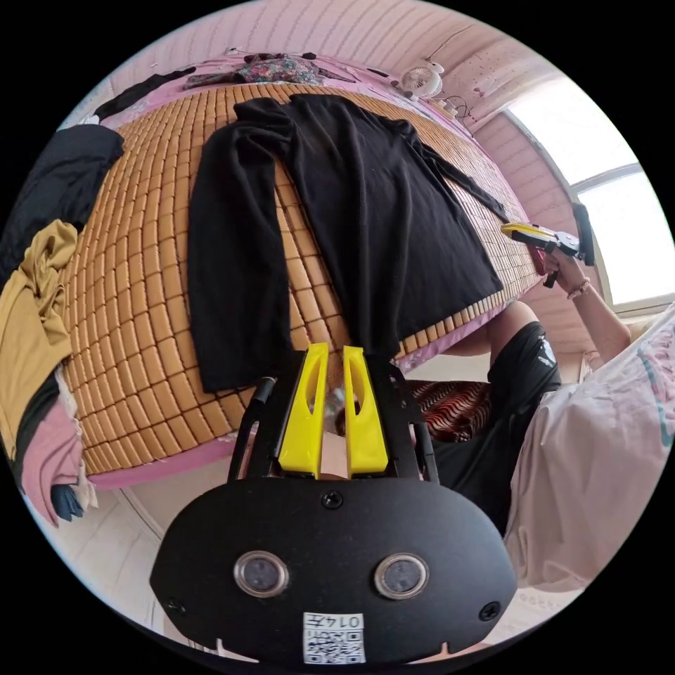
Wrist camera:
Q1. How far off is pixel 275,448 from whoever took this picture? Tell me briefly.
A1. 64 millimetres or so.

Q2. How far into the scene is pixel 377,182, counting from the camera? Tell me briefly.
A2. 270 millimetres or so.

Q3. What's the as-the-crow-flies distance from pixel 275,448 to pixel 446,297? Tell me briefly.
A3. 328 millimetres or so.

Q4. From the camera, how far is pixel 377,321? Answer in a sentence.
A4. It's 246 millimetres away.

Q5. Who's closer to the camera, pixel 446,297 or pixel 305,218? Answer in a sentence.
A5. That's pixel 305,218.

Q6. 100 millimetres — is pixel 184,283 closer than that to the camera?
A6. no

